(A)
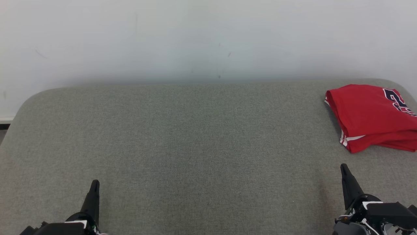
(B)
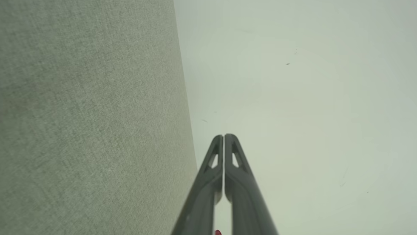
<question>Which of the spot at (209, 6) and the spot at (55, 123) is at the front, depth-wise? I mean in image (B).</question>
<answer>the spot at (55, 123)</answer>
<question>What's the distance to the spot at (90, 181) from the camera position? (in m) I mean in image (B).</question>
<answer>0.176 m</answer>
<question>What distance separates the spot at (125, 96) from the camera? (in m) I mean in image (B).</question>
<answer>0.223 m</answer>
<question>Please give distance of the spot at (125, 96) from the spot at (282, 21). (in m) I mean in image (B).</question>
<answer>0.374 m</answer>
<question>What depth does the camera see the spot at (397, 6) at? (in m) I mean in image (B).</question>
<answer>0.391 m</answer>
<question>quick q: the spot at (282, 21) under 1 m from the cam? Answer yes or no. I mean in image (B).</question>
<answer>yes</answer>
